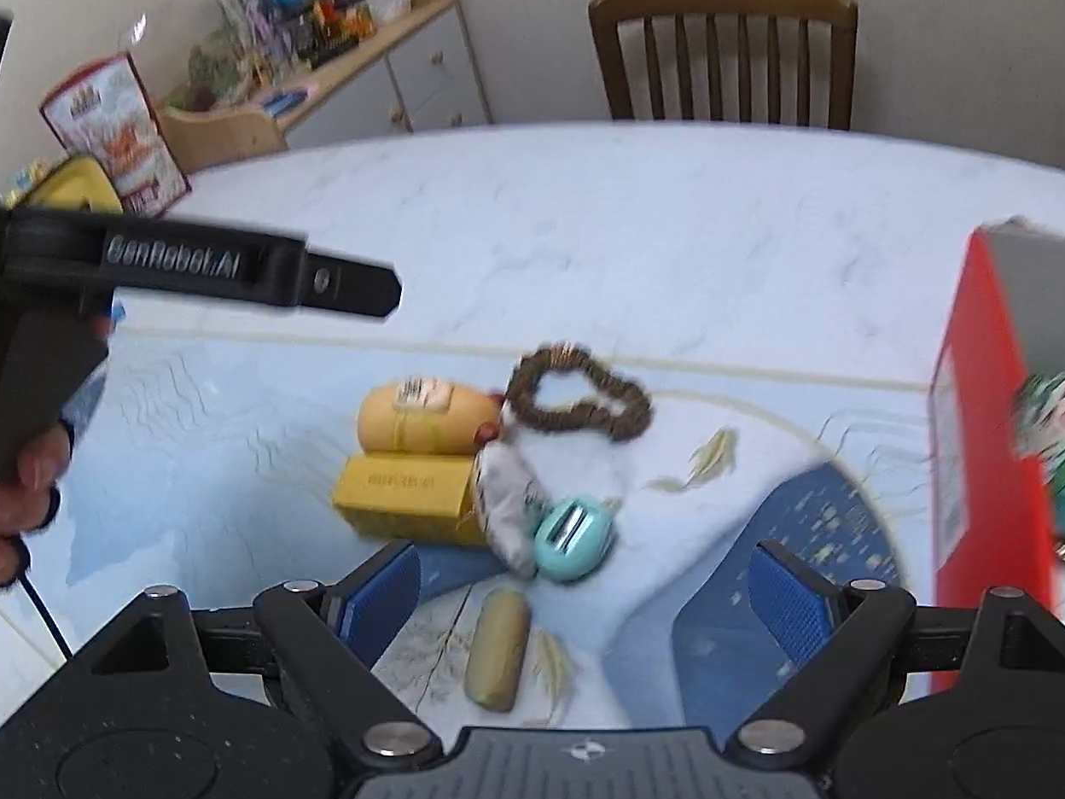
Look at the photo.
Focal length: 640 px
closer: the sideboard at (353,58) or the yellow rounded bottle at (420,416)	the yellow rounded bottle
closer: the marble table at (635,222) or the pale packet at (505,502)	the pale packet
closer: the yellow box at (409,495) or the wooden chair at (723,51)	the yellow box
closer: the tan cylinder at (498,648) or the red box at (988,460)	the red box
the teal round case at (575,527) to the marble table at (635,222) straight line	259 millimetres
width of the yellow rounded bottle at (420,416) in scene	38 millimetres
estimated 3D distance, the sideboard at (353,58) to the tan cylinder at (498,648)	960 millimetres
